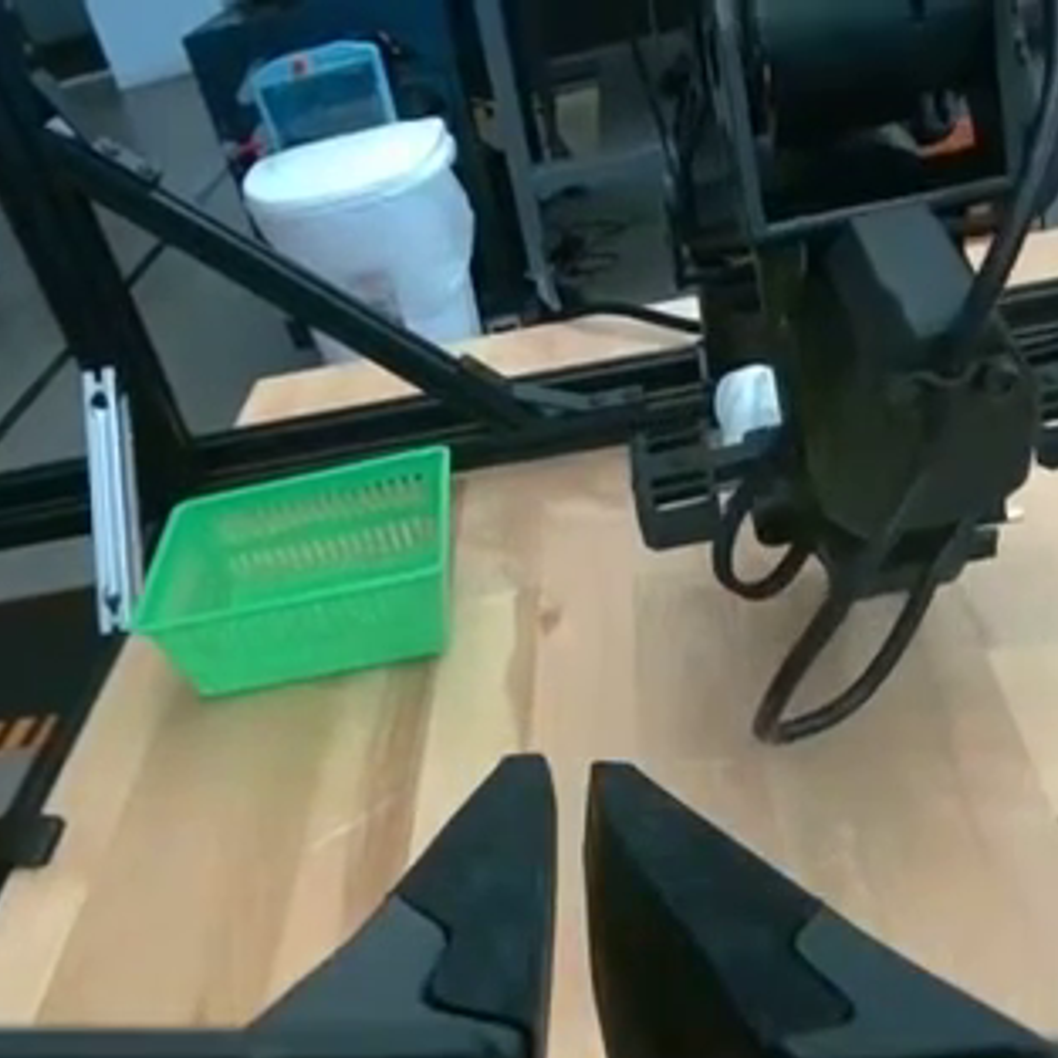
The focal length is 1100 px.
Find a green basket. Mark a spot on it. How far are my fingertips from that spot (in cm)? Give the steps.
Where the fingertips would meet: at (582, 800), depth ≈ 10.9 cm
Green basket: at (248, 627), depth ≈ 50.7 cm
Ahead = object depth − fingertip depth = 50.7 − 10.9 = 39.8 cm
Right of the fingertips ≈ -11.6 cm
Down from the fingertips ≈ -1.3 cm
Straight-line distance = √(ahead² + right² + down²) = √(39.8² + (-11.6)² + (-1.3)²) = 41.5 cm
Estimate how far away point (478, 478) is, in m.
0.651
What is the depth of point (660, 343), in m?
0.724
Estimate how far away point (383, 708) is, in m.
0.506
